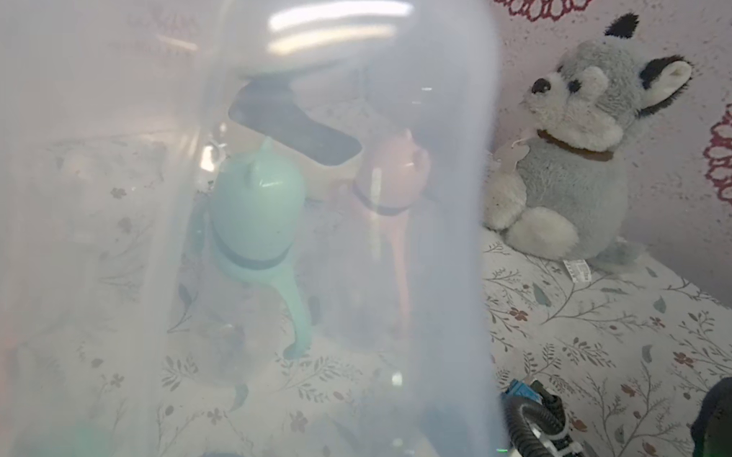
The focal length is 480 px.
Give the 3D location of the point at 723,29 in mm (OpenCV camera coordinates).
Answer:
(378, -208, 677)

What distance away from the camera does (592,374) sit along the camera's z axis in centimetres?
54.5

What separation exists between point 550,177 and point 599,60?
0.121 metres

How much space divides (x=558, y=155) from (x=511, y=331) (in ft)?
0.663

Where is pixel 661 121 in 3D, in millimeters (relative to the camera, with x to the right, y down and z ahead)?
(348, -126, 734)

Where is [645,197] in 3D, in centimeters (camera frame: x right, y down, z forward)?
(34.6, -3.8, 76.7)

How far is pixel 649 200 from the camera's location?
765 mm

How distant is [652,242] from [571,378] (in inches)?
12.67

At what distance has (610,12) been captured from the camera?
741 millimetres

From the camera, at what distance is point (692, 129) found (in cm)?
71.6

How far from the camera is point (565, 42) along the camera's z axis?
78.4 centimetres

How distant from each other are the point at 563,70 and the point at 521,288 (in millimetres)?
230

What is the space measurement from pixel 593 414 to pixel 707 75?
415 mm

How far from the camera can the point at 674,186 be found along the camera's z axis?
74.3 cm

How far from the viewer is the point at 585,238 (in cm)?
63.7

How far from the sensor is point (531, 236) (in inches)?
25.84

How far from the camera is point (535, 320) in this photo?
0.571 m
